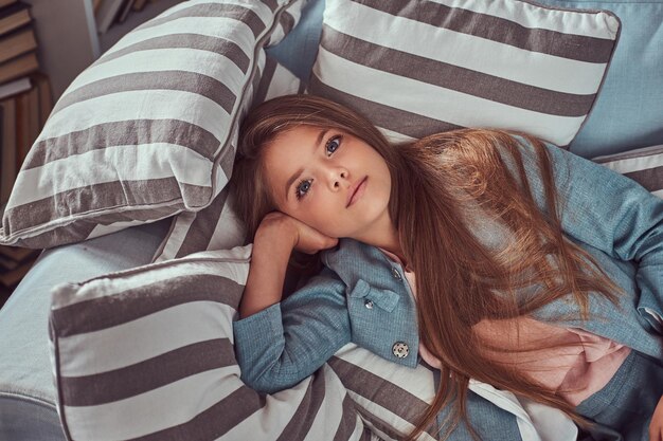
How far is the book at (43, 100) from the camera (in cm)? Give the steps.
Edges: (33, 73), (42, 127)
True size: about 12.6 cm
Size in pixels = sqrt((42 - 33)^2 + (127 - 73)^2) = 55 px
Focal length: about 770 px
Depth = focal length * true size / size in pixels = 770 * 12.6 / 55 = 176.4 cm
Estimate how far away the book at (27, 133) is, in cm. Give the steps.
Edges: (19, 93), (19, 169)
True size: about 17.1 cm
Size in pixels = 169 - 93 = 76 px
Depth = focal length * true size / size in pixels = 770 * 17.1 / 76 = 173.3 cm
